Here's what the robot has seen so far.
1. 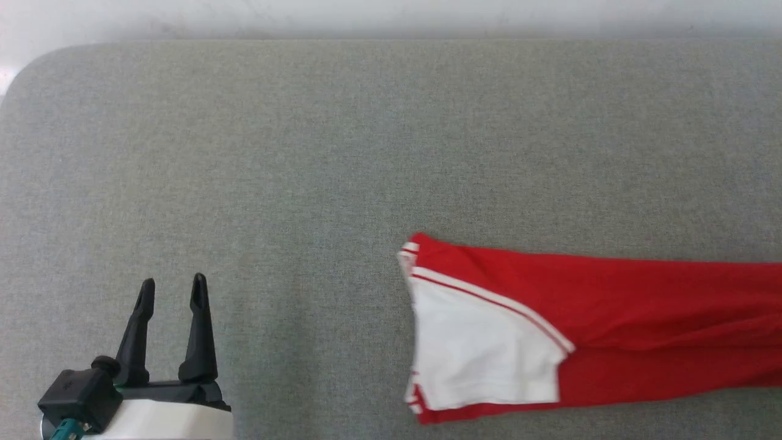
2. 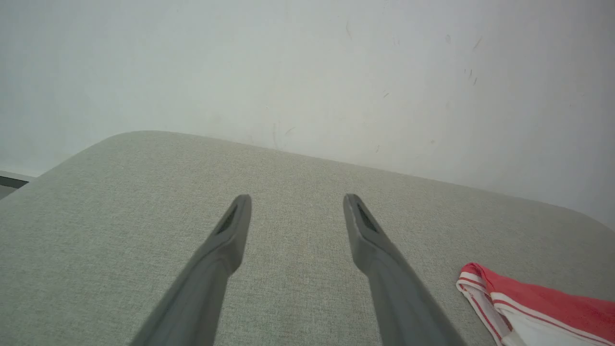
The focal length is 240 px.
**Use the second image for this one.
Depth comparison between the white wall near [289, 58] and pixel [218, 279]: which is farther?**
the white wall near [289, 58]

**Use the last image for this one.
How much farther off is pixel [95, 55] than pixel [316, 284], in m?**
~0.315 metres

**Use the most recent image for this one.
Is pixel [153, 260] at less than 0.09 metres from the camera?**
no

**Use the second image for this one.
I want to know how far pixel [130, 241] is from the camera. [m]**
~0.227 metres

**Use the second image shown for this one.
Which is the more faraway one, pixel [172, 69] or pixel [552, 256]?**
pixel [172, 69]

